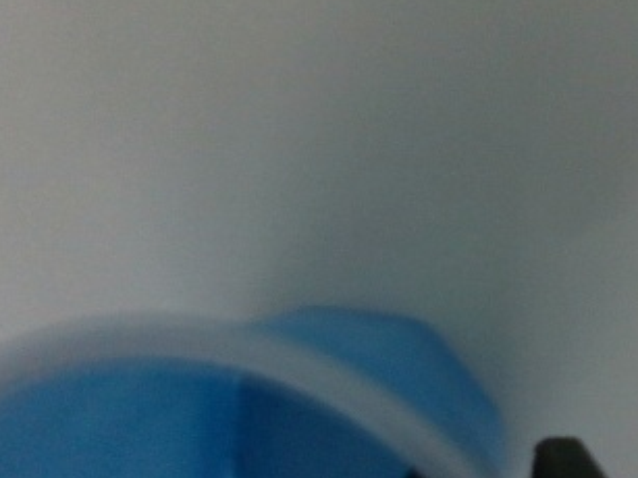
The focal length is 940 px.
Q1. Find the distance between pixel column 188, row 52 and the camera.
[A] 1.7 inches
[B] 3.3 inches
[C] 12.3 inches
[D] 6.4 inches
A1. [D] 6.4 inches

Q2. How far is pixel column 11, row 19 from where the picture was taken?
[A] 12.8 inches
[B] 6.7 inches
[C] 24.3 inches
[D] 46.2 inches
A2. [B] 6.7 inches

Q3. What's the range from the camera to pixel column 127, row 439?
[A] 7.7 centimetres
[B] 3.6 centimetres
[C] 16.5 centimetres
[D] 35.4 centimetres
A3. [C] 16.5 centimetres

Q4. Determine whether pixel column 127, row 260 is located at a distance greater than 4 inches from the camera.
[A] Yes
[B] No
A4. [A] Yes

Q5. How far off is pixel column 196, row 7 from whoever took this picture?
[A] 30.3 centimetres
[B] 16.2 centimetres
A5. [B] 16.2 centimetres

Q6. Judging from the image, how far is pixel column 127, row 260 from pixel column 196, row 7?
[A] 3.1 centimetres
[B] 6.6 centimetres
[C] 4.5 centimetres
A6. [C] 4.5 centimetres

